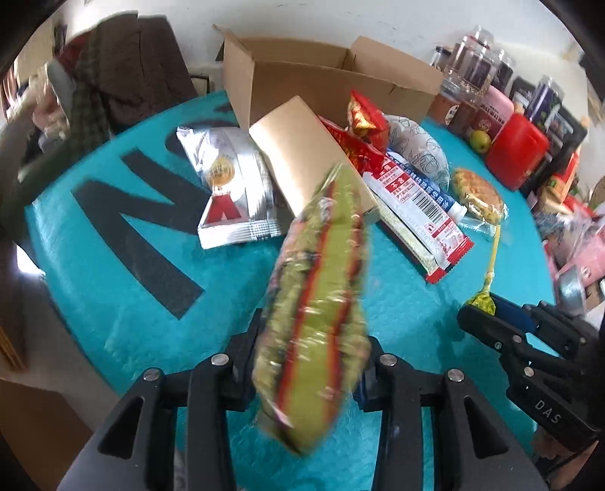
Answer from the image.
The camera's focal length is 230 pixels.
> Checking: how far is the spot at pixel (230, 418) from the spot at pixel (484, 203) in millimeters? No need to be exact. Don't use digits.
three hundred ten millimetres
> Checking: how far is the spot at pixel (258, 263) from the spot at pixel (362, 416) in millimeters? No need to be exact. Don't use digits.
one hundred thirteen millimetres
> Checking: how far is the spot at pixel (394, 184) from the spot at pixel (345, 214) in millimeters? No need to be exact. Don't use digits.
one hundred eight millimetres
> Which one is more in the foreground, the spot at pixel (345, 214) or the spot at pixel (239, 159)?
the spot at pixel (345, 214)
